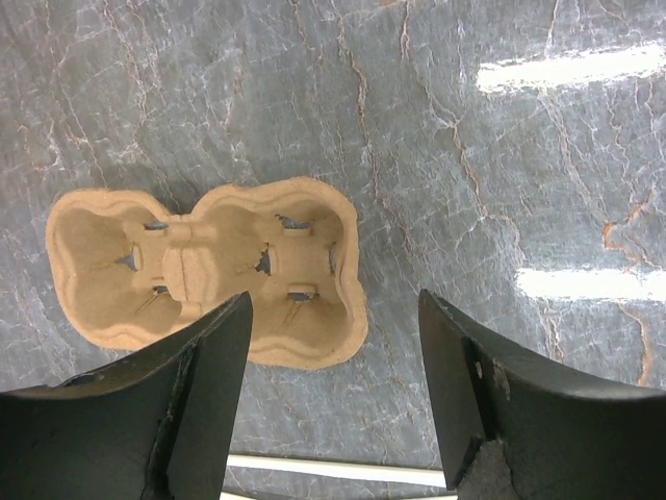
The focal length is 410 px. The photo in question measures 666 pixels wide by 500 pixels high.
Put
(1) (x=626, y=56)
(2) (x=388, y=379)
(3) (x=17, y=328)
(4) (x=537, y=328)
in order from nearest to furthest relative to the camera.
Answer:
(1) (x=626, y=56) → (4) (x=537, y=328) → (2) (x=388, y=379) → (3) (x=17, y=328)

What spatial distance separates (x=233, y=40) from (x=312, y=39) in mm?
51

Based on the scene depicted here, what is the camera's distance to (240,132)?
0.835 feet

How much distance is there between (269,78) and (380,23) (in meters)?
0.07

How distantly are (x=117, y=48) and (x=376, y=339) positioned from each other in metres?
0.26

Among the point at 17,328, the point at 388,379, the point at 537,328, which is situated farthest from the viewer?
the point at 17,328

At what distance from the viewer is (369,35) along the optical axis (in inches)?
8.68

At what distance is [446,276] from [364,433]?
0.406 feet

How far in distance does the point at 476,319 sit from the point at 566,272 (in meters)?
0.05

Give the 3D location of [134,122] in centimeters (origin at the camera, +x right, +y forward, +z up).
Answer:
(-13.9, 27.6, 8.8)

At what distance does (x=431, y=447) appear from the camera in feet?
0.86

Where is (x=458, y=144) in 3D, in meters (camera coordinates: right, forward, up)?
(0.064, 0.219, 0.058)

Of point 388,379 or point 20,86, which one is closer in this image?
point 388,379

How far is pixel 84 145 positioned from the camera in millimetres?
292

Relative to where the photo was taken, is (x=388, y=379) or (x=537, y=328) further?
(x=388, y=379)

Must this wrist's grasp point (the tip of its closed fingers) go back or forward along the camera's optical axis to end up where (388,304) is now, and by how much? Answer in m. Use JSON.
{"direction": "forward", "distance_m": 0.101}

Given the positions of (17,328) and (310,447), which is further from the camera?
(17,328)

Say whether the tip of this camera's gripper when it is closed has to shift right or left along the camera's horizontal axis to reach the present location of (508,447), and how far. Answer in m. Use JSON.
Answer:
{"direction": "right", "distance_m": 0.032}

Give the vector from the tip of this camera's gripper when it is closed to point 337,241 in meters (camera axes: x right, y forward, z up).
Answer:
(0.001, 0.097, 0.025)

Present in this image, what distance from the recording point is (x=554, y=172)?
209mm

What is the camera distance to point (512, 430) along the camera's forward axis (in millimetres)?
70

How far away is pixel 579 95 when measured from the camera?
19.8 centimetres

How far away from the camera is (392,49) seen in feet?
0.72

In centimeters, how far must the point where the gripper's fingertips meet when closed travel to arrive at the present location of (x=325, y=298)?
11.1

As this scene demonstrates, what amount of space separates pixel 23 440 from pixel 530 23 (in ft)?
0.79

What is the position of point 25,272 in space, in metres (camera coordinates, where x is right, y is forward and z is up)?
(-0.262, 0.338, -0.018)

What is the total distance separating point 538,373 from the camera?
80 mm
